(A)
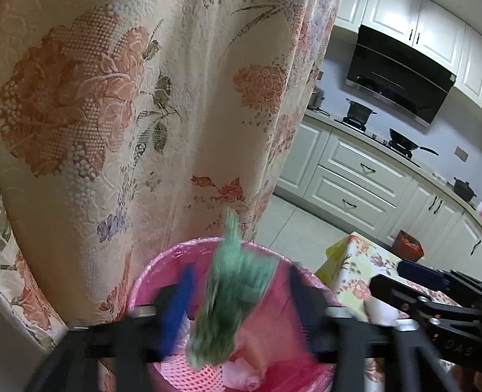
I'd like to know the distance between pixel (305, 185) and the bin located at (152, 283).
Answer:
171.3 centimetres
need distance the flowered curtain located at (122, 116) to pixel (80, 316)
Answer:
15.8 centimetres
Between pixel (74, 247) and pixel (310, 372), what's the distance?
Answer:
24.6 centimetres
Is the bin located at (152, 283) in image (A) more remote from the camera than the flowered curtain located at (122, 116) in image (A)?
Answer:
yep
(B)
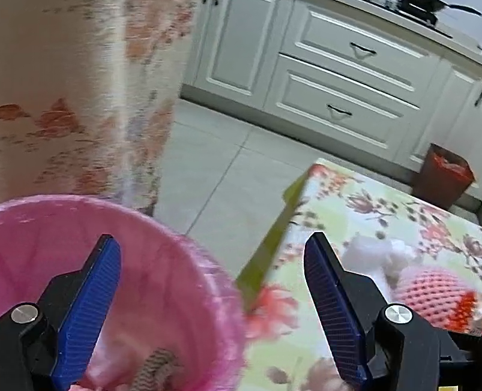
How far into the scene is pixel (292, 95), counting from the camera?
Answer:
177.0 centimetres
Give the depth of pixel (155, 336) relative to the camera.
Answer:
36.0 centimetres
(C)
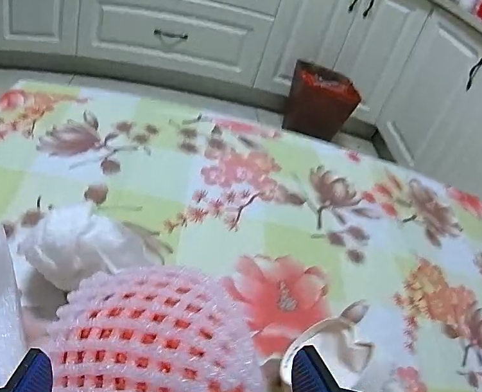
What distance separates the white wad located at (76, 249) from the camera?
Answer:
17.1 centimetres
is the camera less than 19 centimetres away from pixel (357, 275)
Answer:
nope
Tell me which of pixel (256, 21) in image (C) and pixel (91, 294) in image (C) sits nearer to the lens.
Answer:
pixel (91, 294) in image (C)
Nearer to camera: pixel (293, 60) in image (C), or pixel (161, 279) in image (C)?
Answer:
pixel (161, 279) in image (C)
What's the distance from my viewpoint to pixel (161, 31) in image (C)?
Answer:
143.1 centimetres
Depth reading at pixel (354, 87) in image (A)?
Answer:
179.1 centimetres
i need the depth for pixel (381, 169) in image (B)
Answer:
186.1 centimetres
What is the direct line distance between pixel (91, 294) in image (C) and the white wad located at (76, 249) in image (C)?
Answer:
4.1 centimetres
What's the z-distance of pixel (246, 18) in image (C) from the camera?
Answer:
142.3 centimetres
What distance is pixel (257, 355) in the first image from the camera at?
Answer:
33.2 centimetres
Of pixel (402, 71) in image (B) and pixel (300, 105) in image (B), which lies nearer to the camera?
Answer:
pixel (402, 71) in image (B)
